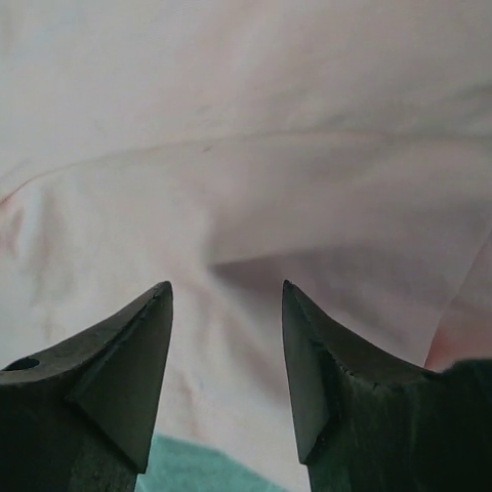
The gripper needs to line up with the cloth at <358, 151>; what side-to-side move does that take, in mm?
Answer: 46mm to the right
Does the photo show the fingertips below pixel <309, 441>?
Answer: no
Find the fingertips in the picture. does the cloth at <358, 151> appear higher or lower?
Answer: higher
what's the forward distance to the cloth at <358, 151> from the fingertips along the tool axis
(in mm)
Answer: roughly 31mm
